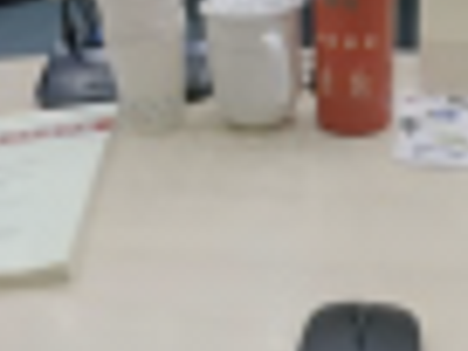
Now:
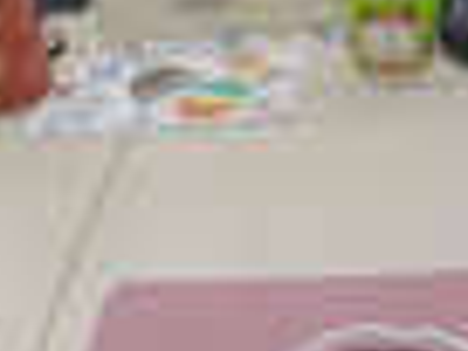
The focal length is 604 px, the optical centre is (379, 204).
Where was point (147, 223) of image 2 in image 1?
out of view
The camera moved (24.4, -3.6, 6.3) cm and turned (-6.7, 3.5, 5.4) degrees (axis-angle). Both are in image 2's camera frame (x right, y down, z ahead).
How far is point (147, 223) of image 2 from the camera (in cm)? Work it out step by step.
Same point in image 1: out of view, so can't triangulate
Estimated depth ≈ 31.8 cm
